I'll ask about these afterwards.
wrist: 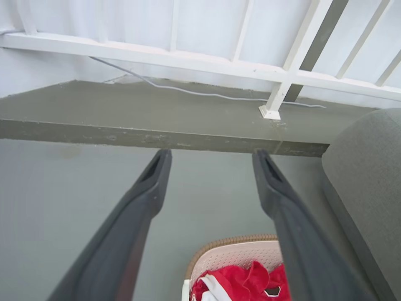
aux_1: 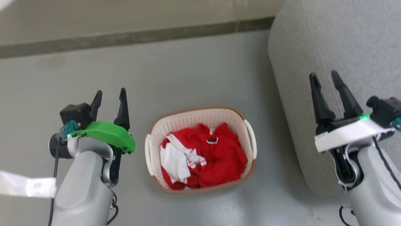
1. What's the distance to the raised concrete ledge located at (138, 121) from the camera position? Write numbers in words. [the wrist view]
sixty-four centimetres
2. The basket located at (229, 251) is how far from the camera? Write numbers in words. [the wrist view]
thirty-eight centimetres
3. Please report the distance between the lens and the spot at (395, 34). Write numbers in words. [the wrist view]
seventy-six centimetres
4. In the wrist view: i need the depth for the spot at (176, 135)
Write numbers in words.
sixty-four centimetres
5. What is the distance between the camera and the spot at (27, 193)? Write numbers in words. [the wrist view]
fifty centimetres
